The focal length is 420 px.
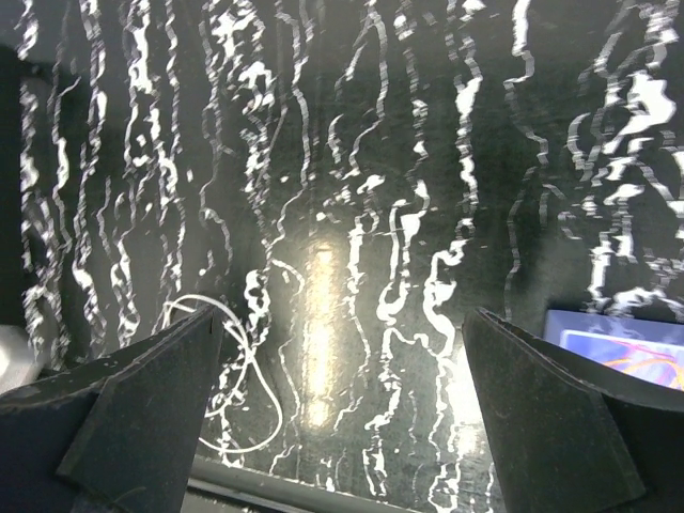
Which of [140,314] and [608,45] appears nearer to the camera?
[608,45]

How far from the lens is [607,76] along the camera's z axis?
0.299 meters

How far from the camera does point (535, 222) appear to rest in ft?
1.053

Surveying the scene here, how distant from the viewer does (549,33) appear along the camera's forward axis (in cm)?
30.8

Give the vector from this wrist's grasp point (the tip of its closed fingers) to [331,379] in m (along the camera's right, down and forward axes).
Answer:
(-0.011, 0.089, 0.233)

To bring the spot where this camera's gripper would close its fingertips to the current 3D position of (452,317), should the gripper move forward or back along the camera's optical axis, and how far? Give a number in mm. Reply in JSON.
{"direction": "forward", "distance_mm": 196}

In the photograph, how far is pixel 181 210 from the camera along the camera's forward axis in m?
0.415

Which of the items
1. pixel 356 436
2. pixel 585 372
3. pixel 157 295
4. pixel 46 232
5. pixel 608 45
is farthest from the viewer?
pixel 46 232

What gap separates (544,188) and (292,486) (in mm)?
355

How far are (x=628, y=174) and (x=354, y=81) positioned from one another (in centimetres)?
22.4

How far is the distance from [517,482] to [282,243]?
0.308 metres

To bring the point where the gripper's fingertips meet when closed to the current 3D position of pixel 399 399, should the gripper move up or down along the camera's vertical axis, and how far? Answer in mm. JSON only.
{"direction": "down", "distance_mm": 101}

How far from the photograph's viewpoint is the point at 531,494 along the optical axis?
95mm

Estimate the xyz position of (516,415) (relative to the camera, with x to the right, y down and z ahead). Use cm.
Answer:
(4.2, 3.8, 10.3)

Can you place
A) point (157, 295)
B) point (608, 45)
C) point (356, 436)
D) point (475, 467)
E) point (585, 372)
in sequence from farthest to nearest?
point (157, 295), point (356, 436), point (475, 467), point (608, 45), point (585, 372)

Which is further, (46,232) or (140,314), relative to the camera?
(46,232)

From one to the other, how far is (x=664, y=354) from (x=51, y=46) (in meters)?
0.641

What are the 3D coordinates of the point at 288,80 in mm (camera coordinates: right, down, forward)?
(-52, -161, 371)

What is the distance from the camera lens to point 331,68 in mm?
359

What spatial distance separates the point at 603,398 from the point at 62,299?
1.791ft

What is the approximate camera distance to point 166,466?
0.103m

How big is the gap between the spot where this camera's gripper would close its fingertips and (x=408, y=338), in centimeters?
22.0

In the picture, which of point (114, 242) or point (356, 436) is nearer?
point (356, 436)

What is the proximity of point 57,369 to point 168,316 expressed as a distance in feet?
0.583

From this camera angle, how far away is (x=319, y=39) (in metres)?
0.360

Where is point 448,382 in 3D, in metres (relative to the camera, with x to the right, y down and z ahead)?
(0.086, 0.102, 0.351)

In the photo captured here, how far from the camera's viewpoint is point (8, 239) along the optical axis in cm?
44.2
